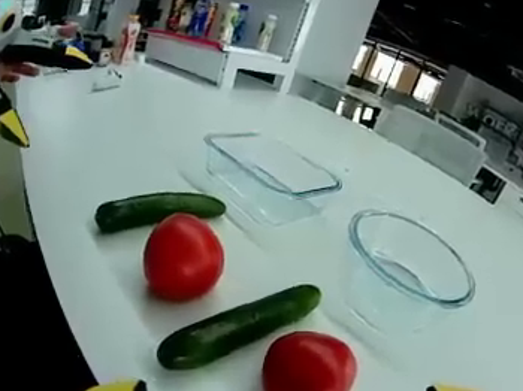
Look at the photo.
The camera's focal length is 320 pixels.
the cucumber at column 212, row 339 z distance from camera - 215 mm
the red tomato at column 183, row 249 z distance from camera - 239 mm
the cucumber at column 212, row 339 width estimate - 29 mm
